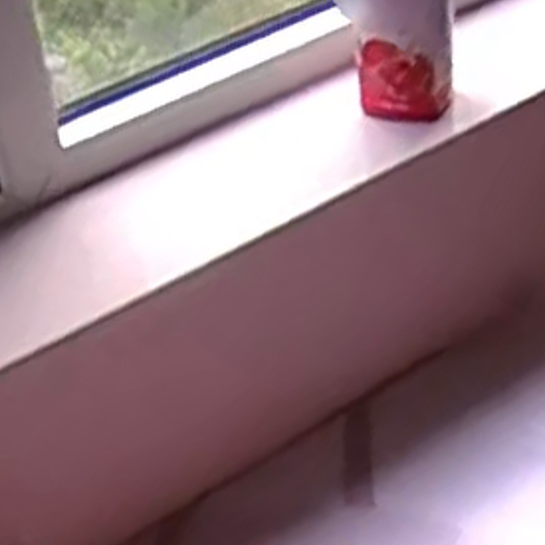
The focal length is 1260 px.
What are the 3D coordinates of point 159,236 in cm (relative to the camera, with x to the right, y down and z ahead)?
(-8.1, -2.5, 90.4)

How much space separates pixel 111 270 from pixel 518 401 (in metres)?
0.32

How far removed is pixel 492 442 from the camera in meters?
0.93

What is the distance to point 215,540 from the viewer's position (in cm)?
88.1

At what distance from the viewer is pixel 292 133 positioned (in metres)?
0.92

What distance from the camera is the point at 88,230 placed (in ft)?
2.93

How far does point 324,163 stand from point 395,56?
9.2 cm

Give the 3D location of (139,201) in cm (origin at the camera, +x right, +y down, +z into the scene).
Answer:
(-9.4, -5.0, 89.8)

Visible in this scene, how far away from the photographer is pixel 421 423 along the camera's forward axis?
3.063ft

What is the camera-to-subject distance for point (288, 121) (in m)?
0.92

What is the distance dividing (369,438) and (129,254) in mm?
221

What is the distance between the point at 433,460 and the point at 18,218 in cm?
34.2

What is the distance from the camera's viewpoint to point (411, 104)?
895 mm

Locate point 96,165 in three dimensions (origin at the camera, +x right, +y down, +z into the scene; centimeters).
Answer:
(-12.2, -7.4, 87.4)

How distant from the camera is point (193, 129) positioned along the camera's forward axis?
91.3 centimetres

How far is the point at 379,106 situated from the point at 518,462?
0.28 meters

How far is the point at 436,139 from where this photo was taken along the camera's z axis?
914 mm

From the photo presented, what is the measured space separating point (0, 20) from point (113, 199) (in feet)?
0.52
